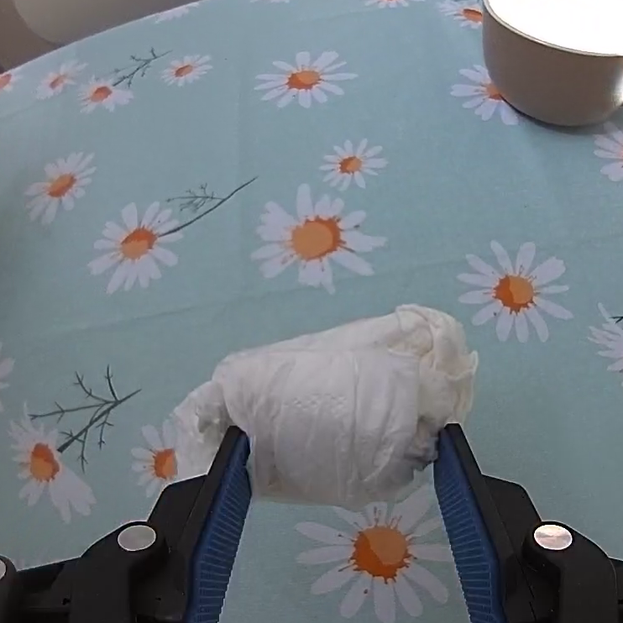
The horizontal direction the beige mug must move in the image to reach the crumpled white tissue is left.
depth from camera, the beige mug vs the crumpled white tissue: farther
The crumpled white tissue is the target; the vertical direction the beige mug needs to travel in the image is down.
